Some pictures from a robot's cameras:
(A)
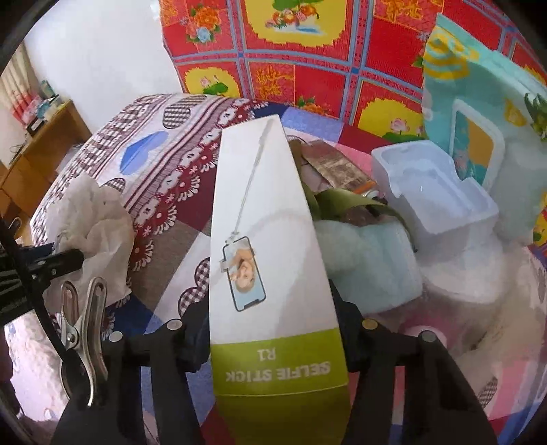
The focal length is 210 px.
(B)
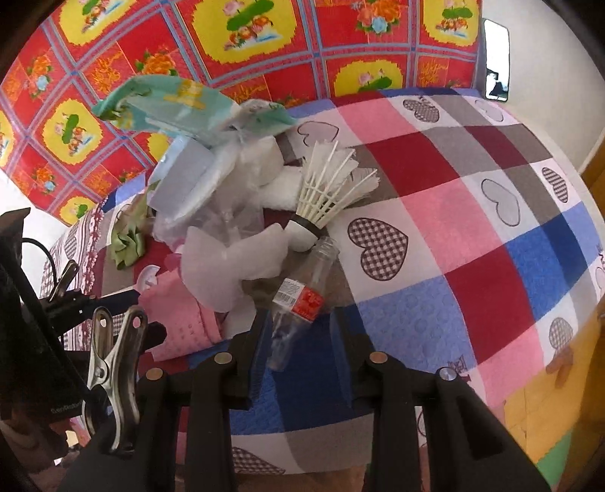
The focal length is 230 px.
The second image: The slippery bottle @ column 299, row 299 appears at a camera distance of 146 millimeters.
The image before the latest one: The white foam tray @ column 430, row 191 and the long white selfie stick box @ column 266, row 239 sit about 172 millimeters from each other.
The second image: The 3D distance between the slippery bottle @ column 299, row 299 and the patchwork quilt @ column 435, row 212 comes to 140 millimeters.
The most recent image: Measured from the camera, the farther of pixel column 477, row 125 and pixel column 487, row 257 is pixel column 477, row 125.
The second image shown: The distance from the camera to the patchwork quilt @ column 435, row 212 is 180 millimeters.
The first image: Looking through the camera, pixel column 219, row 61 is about 230 millimeters away.
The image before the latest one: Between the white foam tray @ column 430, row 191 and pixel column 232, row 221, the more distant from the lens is the white foam tray @ column 430, row 191.
